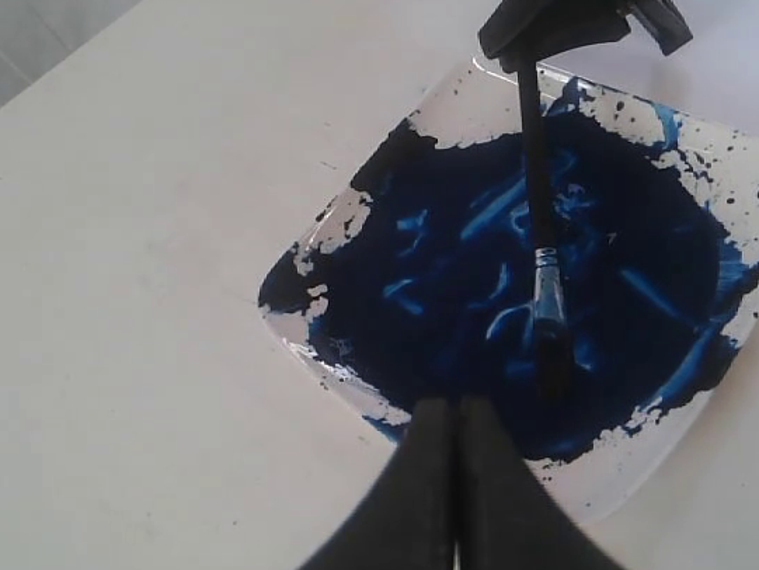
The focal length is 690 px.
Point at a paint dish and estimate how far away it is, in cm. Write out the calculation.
Location: (400, 296)
Opposite edges: (345, 189), (734, 357)
Size in the image = √((734 − 345)² + (357 − 189)²) = 424 px
Real size ≈ 23.6 cm
Depth = focal length × real size ÷ size in the image = 690 × 23.6 ÷ 424 = 38.4 cm
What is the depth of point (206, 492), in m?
0.358
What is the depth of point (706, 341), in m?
0.329
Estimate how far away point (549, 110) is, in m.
0.426
